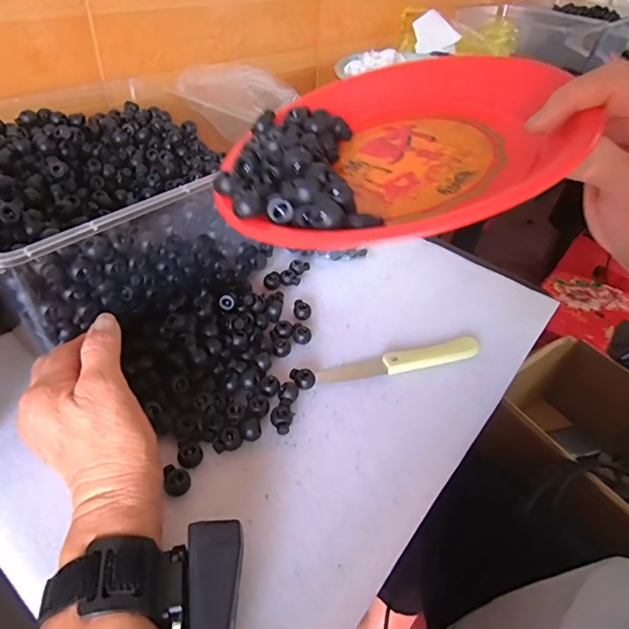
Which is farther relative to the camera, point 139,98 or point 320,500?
point 139,98

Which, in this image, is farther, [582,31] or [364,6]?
[582,31]

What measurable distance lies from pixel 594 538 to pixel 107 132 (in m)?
0.69

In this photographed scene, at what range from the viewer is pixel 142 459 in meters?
0.28

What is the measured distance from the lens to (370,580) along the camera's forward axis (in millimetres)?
305

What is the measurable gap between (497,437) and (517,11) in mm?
1322

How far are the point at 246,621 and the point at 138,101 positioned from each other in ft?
1.86

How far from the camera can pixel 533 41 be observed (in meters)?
1.40

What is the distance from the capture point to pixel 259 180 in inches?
11.65

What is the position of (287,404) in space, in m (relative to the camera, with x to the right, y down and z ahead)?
(-0.022, 0.073, 0.388)

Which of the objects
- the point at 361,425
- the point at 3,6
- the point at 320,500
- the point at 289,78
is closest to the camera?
the point at 320,500

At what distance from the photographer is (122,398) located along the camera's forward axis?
28.6 centimetres

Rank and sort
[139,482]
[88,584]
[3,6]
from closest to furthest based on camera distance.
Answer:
[88,584] → [139,482] → [3,6]

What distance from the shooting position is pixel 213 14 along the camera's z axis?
2.401 feet

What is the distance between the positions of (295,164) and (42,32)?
513 millimetres

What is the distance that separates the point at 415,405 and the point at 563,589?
0.520 feet

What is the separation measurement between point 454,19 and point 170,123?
3.000 feet

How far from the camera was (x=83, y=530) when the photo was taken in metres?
0.26

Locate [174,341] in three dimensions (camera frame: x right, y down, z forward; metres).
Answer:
(-0.116, 0.022, 0.394)

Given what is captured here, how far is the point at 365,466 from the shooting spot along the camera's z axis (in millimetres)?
364

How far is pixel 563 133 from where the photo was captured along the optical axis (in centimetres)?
27.1

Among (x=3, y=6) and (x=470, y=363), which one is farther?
(x=3, y=6)

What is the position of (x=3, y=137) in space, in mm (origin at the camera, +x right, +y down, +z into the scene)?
(-308, -176, 464)
